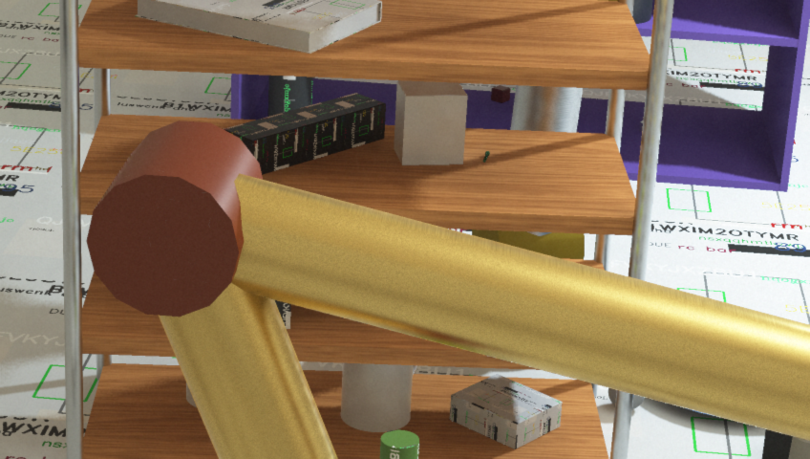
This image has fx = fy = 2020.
Check: the box at (505, 411) nearer than 3.9 m to camera? yes
What depth does the camera see point (35, 255) at? A rough figure will do. 2.4 m
Checking: how far is point (49, 435) from the box at (505, 411)? A rough figure will do. 0.5 m
Work out whether point (18, 275) or point (407, 412) is the more distant one. point (18, 275)
Please tell me the depth of point (8, 338) as seen from the camera. A rough figure will do. 2.2 m
What depth would a depth sensor at the camera report for point (137, 26)? A rough figure will do. 1.8 m
Distance from point (8, 338) to point (137, 26)? A rough figure will do. 0.5 m
Estimate the true distance between point (35, 255) and point (407, 412). A rough figure will do. 0.6 m
